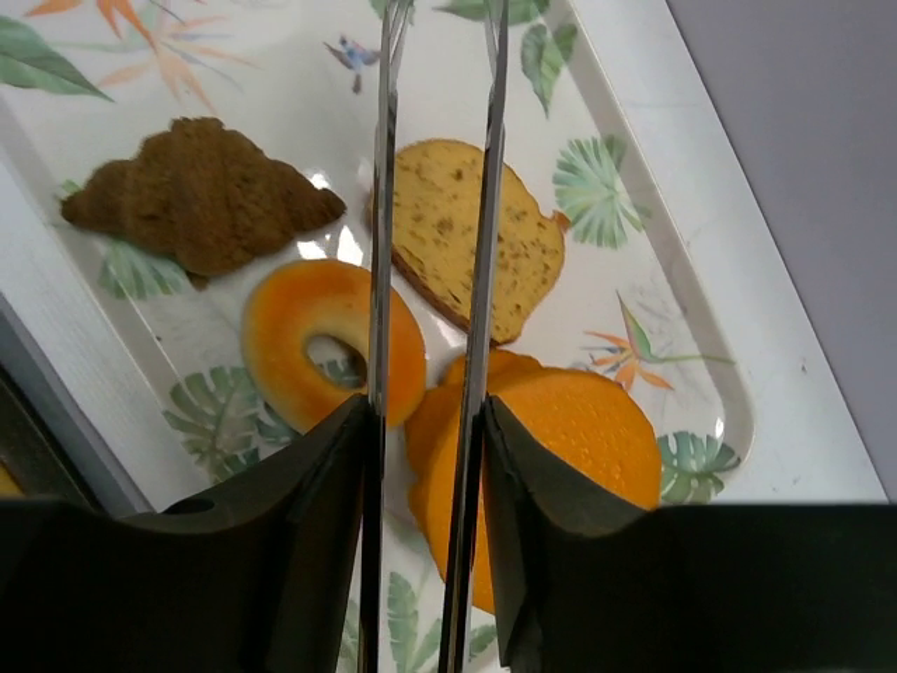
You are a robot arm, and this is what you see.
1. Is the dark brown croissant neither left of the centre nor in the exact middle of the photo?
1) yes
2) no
2
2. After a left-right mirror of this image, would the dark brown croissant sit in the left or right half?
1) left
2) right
2
